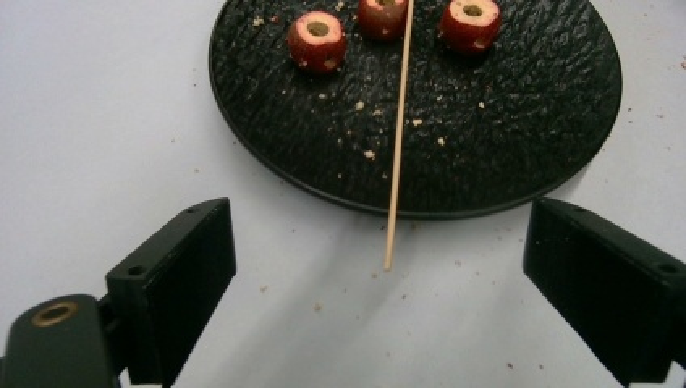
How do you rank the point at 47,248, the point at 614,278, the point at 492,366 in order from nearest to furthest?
the point at 614,278, the point at 492,366, the point at 47,248

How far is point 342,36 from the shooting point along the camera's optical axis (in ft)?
0.57

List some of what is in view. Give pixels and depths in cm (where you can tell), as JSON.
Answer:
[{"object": "round black plate", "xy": [518, 146], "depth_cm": 16.1}, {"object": "thin wooden skewer", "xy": [397, 138]}]

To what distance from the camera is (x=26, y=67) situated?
20.5 cm

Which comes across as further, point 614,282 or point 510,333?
point 510,333

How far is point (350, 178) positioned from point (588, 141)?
107mm

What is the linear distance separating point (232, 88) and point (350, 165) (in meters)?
0.07

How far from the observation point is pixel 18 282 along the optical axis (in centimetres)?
15.0

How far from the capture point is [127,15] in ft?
0.73

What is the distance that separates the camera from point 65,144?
0.18 m

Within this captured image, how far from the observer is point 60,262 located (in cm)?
15.4

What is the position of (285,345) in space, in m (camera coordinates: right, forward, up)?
(-0.023, 0.139, -0.060)

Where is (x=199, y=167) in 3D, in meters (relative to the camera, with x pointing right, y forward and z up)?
(-0.071, 0.175, 0.013)

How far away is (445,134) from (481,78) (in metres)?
0.04

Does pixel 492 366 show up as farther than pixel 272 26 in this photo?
No

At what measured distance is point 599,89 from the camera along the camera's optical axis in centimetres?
16.9

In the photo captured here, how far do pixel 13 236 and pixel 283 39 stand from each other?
0.532ft

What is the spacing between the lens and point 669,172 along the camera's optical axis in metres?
0.17
